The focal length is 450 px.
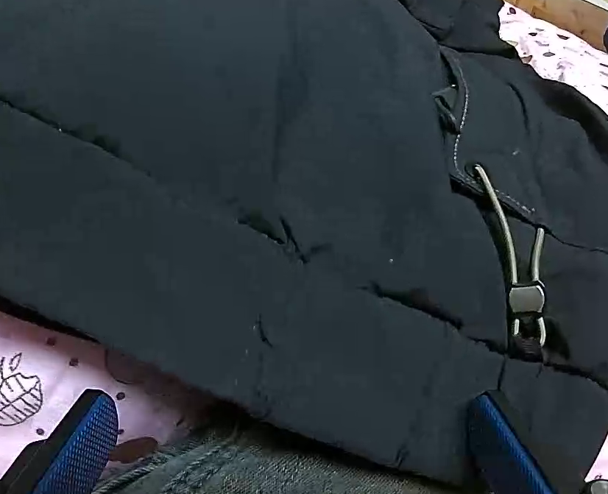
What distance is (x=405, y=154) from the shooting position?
130mm

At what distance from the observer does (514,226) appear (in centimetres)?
13.2

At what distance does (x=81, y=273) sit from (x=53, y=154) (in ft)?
0.098

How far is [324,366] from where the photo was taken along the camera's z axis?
0.101 meters

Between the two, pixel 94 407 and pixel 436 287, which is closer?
pixel 94 407

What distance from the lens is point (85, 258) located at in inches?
3.50

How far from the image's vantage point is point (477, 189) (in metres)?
0.134

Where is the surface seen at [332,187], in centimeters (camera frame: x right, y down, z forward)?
(0.7, -1.6, 11.8)

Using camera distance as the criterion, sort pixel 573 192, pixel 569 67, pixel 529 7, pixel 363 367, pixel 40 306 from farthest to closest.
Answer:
pixel 529 7 → pixel 569 67 → pixel 573 192 → pixel 363 367 → pixel 40 306

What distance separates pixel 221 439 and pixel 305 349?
3.3cm

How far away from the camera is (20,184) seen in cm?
8.8

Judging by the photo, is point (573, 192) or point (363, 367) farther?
point (573, 192)

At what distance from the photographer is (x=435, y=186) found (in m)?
0.129

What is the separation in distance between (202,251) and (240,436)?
0.047 meters

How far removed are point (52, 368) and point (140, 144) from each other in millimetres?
65

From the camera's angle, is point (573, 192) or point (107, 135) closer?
point (107, 135)

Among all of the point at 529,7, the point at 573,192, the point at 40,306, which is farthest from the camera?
the point at 529,7

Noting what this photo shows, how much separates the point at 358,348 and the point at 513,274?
5.4 centimetres

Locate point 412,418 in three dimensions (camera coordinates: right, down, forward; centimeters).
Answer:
(2.7, 4.1, 10.3)

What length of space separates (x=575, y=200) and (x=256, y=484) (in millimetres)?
138

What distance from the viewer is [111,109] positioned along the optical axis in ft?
0.337

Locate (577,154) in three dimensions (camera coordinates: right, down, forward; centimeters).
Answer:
(11.0, -3.8, 15.6)

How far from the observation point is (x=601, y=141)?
6.36 inches
